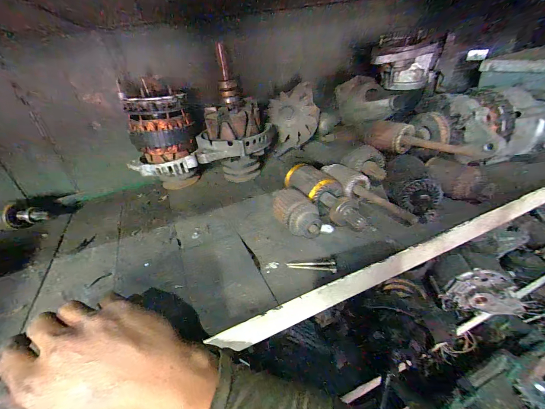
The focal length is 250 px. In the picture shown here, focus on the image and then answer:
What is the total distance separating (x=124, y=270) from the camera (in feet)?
1.150

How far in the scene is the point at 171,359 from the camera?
0.198 metres

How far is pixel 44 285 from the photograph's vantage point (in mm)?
342

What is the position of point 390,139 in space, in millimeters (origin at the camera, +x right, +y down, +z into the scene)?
(200, -110, 427)

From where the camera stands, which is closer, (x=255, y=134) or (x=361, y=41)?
(x=255, y=134)

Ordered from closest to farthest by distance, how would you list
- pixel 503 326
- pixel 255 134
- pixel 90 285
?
1. pixel 90 285
2. pixel 255 134
3. pixel 503 326

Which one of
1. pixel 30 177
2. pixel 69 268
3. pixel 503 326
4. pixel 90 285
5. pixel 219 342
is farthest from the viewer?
pixel 503 326

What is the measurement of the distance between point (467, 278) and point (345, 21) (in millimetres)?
615

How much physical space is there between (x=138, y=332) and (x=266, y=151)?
0.477m

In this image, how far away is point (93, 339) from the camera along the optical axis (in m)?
0.186

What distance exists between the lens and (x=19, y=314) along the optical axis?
300 millimetres

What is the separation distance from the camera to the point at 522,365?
77.8 centimetres

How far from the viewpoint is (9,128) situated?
509mm

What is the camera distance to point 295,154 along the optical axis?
616 mm

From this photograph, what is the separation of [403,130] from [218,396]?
434 millimetres

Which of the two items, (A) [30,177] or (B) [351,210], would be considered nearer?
(B) [351,210]

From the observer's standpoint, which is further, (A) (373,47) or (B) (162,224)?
(A) (373,47)

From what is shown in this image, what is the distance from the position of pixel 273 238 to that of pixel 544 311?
975 millimetres

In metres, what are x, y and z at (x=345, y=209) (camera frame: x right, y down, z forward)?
(0.100, 0.007, 0.345)

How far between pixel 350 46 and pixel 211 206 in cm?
48.4

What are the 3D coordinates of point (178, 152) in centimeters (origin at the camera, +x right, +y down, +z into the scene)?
(-18.8, -10.3, 50.4)

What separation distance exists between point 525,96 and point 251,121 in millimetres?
484

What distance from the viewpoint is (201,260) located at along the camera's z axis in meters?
0.350
